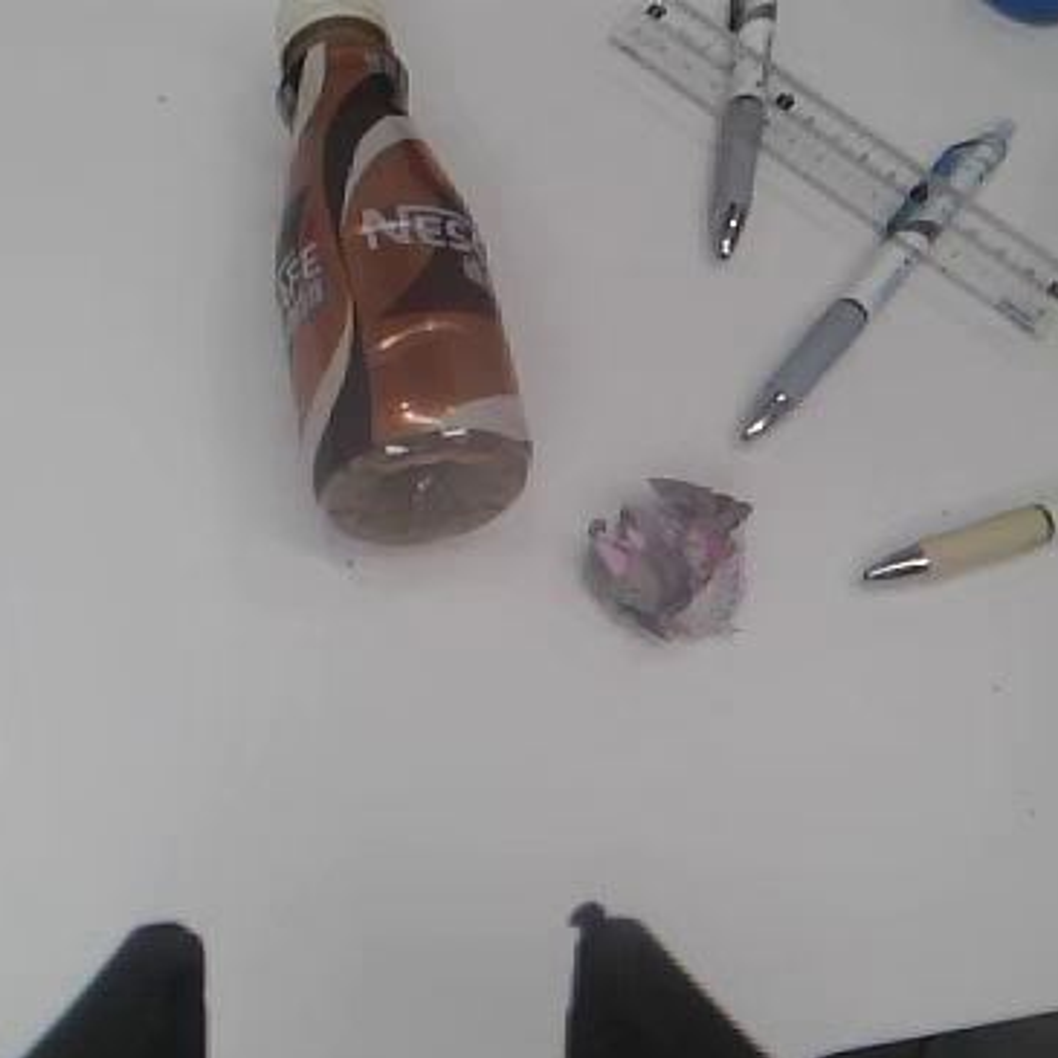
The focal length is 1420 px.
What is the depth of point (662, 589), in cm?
37.6
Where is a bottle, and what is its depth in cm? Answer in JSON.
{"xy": [392, 291], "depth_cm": 35.2}
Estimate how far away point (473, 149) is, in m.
0.44
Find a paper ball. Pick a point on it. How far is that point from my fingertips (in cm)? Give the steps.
Where the fingertips would meet: pixel (391, 1023), depth: about 12.0 cm
Paper ball: pixel (673, 555), depth: about 37.5 cm
Forward = object depth - fingertip depth = 37.5 - 12.0 = 25.5 cm
Right of the fingertips: about 7.9 cm
Down from the fingertips: about -5.6 cm
Total distance = sqrt(forward^2 + right^2 + down^2) = sqrt(25.5^2 + 7.9^2 + (-5.6)^2) = 27.3 cm
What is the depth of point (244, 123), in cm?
43.6
